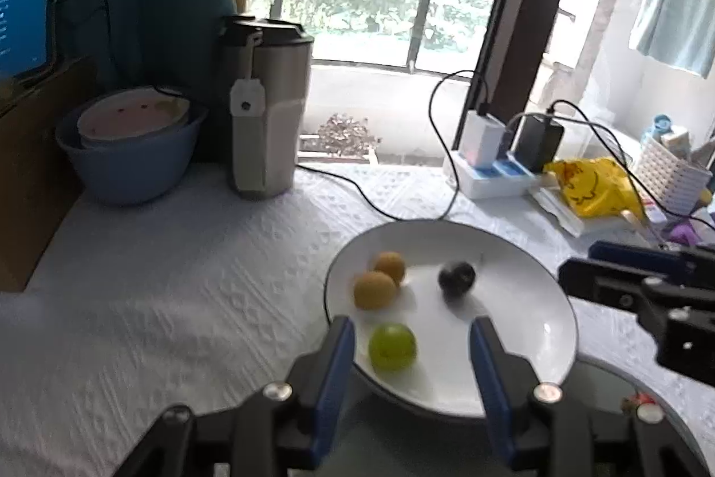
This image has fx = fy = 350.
- If the green fruit @ (391, 346) were packed so it is in the same image column as the steel tumbler, would that mean pushing it left?
- yes
- Which side of the frame, left or right, holds the blue bowl @ (131, 145)?
- left
- The white plate @ (532, 294) should sit in the middle of the final image. Trimming is not allowed, only adding canvas: which side, right or left?
- right
- If the green fruit @ (391, 346) were knocked directly away from the steel tumbler, would it slide toward the right or left edge of the picture?
- right
